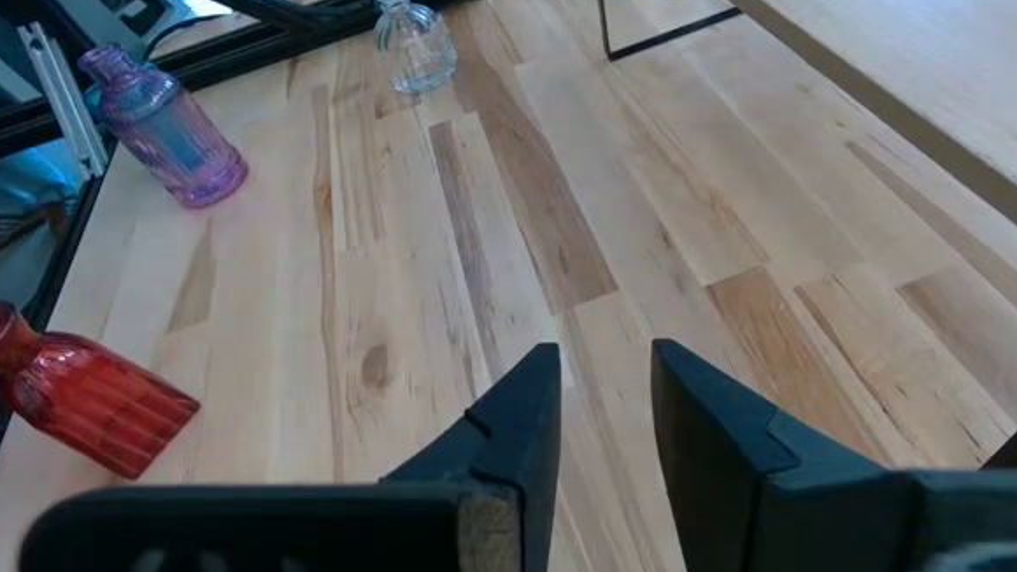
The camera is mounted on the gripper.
Give your best guess for how wide the purple vase at pixel (139, 99) is. Answer: 6.0 cm
What's the range from the camera to the purple vase at pixel (139, 99)? Answer: 42.0 cm
